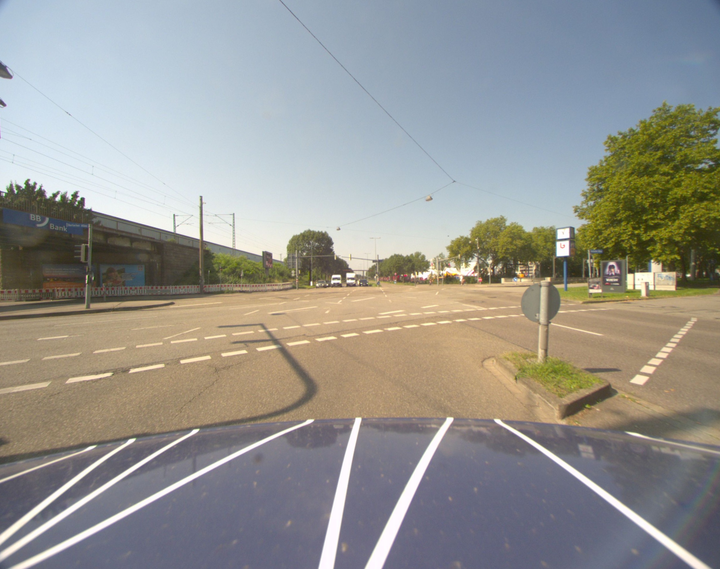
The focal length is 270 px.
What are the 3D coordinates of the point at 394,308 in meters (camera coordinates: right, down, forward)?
(1.79, 1.22, 14.05)

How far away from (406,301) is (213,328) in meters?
11.5

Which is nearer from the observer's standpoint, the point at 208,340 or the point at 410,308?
the point at 208,340

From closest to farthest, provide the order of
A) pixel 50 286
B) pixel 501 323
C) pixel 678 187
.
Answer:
pixel 501 323 < pixel 678 187 < pixel 50 286

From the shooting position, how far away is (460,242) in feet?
228

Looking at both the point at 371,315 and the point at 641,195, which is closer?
the point at 371,315

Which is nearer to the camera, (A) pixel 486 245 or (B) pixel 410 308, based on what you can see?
(B) pixel 410 308

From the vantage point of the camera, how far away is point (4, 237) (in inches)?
813

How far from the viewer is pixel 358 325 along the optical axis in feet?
30.8

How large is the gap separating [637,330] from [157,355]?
1303cm

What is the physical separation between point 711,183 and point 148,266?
181 ft

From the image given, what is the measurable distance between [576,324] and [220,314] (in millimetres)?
14464

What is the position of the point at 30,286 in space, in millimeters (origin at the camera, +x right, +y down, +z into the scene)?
(-30629, 193, 25096)

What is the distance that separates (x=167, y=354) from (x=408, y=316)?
26.6ft

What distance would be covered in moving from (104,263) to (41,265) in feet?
14.3

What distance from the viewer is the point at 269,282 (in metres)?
43.1

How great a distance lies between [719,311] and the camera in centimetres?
1124

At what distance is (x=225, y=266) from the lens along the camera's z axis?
126 ft

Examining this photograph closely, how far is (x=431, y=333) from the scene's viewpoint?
7956 mm

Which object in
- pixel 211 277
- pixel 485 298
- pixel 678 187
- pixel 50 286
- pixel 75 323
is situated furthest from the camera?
pixel 211 277

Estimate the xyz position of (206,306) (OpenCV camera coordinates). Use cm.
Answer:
(-946, 133, 1673)

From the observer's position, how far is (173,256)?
33416 millimetres

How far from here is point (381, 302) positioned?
1661cm
